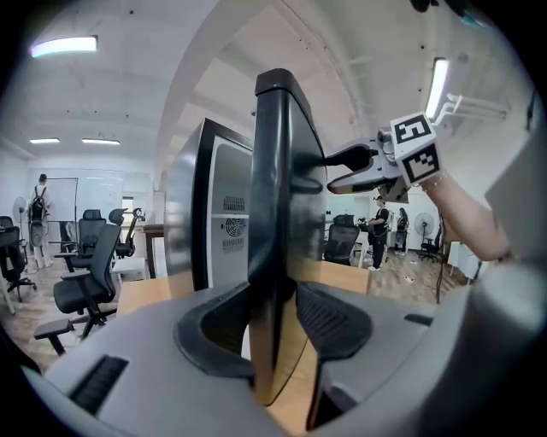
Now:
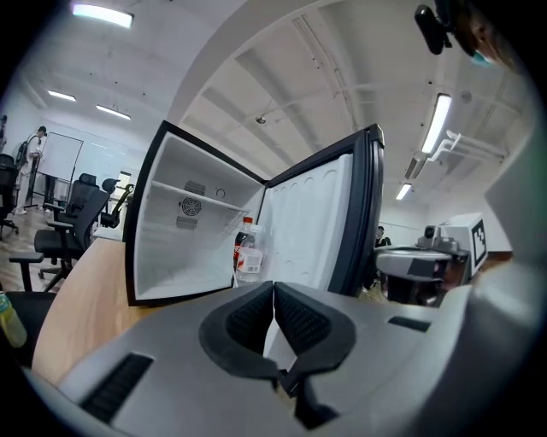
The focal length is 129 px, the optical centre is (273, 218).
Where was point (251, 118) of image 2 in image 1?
[245, 113]
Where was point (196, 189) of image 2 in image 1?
[235, 204]
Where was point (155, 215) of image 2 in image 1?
hidden
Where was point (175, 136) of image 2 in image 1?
[225, 141]
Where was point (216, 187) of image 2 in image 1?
hidden
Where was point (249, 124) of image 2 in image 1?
[243, 120]
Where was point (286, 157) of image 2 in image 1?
hidden
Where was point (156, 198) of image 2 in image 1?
hidden
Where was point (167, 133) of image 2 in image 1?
[217, 139]
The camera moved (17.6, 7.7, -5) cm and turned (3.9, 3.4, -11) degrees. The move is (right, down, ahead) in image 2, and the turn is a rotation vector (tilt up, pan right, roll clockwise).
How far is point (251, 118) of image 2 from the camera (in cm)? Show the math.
Match in image 1: (245, 113)
Lens distortion: too large to triangulate
Depth ≈ 295.8 cm
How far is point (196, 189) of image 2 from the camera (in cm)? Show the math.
Match in image 1: (235, 204)
Lens distortion: too large to triangulate
Depth ≈ 49.3 cm
